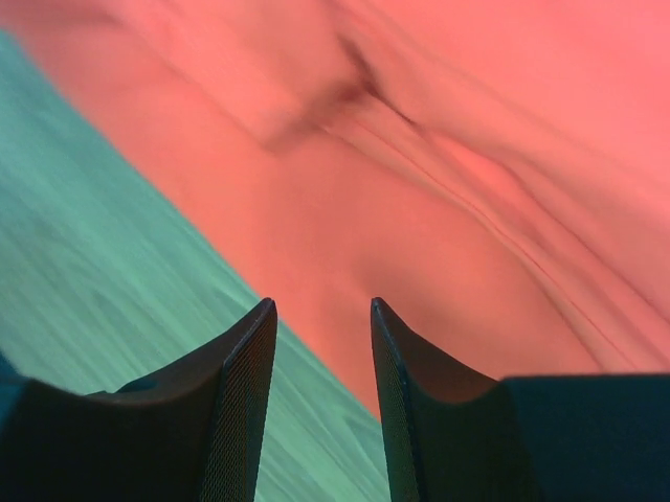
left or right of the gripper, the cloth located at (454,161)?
right

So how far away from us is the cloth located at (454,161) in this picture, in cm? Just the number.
16.9

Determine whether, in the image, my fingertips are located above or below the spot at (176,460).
above

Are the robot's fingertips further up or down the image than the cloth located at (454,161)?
down

